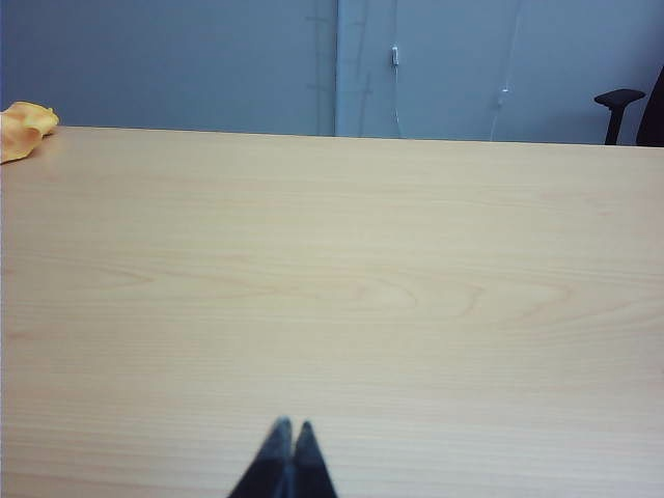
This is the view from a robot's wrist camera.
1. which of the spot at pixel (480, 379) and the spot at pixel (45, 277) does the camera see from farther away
The spot at pixel (45, 277).
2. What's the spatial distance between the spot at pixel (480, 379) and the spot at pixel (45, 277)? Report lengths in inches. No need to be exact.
14 inches.
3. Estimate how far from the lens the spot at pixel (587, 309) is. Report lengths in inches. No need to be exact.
15 inches.
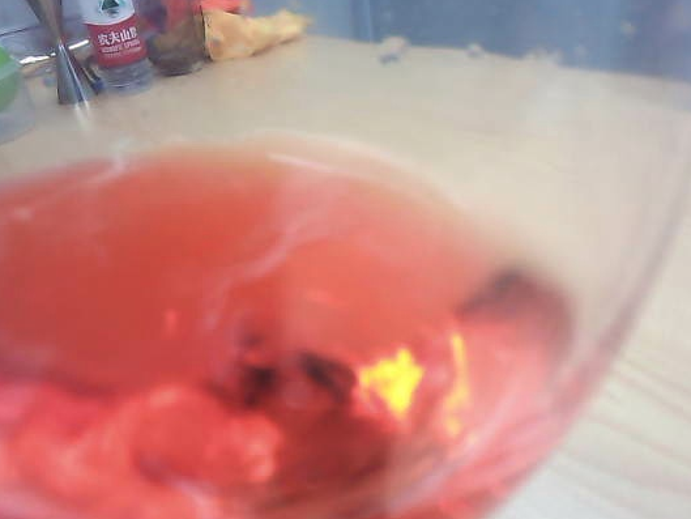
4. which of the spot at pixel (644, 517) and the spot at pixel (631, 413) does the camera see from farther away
The spot at pixel (631, 413).
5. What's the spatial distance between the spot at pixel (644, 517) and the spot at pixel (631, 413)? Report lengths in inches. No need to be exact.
2 inches.
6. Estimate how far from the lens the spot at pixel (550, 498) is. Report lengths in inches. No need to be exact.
8 inches.
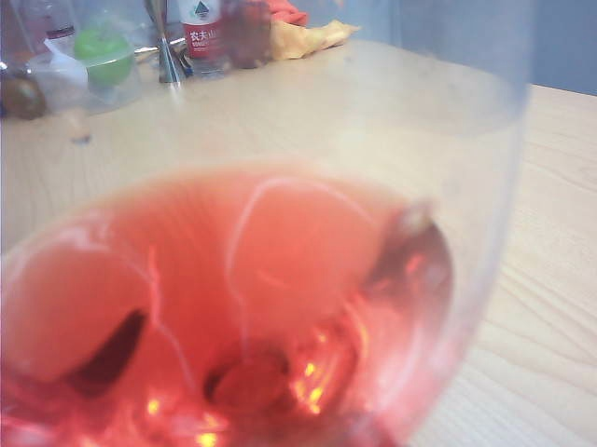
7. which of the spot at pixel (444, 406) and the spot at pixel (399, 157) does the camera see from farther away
The spot at pixel (399, 157).
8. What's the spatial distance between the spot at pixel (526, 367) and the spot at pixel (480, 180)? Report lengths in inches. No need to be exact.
7 inches.
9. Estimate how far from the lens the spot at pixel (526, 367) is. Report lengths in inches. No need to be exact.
8 inches.
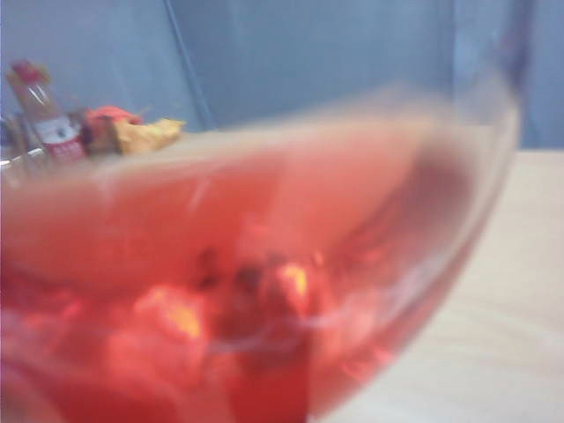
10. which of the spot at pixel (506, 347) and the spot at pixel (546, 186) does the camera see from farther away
The spot at pixel (546, 186).
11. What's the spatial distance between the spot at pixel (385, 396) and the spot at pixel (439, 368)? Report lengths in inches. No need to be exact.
2 inches.
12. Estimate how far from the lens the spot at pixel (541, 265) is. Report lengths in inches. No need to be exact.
14 inches.
